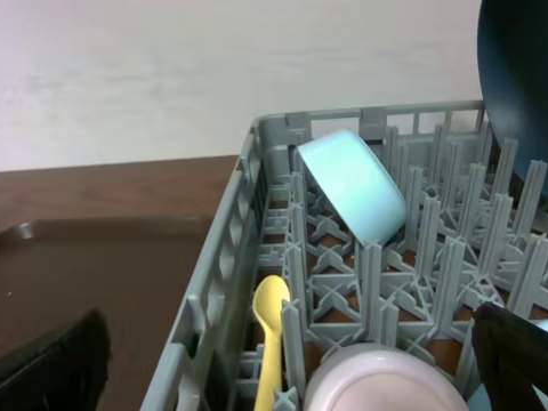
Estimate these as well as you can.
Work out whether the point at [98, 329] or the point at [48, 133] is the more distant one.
the point at [48, 133]
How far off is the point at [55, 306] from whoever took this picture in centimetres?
35 centimeters
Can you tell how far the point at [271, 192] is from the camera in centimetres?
48 centimeters
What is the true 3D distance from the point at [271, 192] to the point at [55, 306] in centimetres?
26 centimeters
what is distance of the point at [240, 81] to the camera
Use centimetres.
56 centimeters
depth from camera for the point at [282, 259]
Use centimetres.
36 centimeters
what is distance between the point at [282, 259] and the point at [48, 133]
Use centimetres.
50 centimeters
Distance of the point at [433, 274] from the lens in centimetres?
32 centimeters
